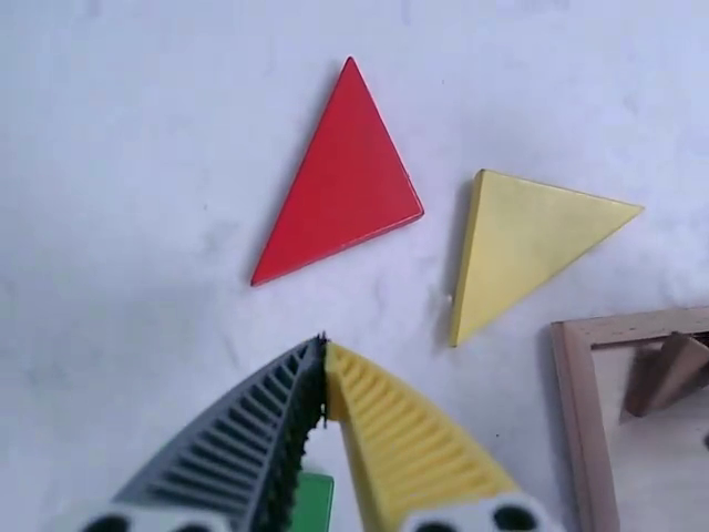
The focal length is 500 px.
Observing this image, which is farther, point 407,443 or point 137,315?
point 137,315

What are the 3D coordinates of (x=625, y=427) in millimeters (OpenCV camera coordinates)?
(99, 58, 184)

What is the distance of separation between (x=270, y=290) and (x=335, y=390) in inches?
2.71

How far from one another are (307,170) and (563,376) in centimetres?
11.7

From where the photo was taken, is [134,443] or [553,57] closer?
[134,443]

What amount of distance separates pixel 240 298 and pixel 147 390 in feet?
0.14

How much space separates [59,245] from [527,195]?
0.542 feet

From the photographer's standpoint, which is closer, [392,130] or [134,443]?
[134,443]

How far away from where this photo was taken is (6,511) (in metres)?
0.15

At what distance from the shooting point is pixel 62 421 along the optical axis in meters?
0.16

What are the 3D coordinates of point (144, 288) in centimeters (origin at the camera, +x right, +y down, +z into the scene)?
(-7.2, 0.7, 17.0)

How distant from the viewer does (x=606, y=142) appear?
0.666ft

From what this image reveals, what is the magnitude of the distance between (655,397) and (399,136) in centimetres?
13.4

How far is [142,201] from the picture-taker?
0.17 meters

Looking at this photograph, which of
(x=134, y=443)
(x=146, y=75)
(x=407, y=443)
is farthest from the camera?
(x=146, y=75)

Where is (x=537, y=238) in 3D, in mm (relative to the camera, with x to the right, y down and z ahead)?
(67, -11, 183)

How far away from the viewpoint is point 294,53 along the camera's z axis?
0.629 ft

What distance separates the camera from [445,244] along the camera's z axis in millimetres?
187

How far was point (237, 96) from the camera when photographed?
0.19 meters

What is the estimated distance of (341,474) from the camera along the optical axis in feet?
0.55

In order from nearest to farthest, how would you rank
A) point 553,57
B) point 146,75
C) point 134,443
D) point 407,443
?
1. point 407,443
2. point 134,443
3. point 146,75
4. point 553,57

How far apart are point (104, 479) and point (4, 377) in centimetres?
4.6

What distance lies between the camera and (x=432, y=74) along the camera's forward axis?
19.8 centimetres
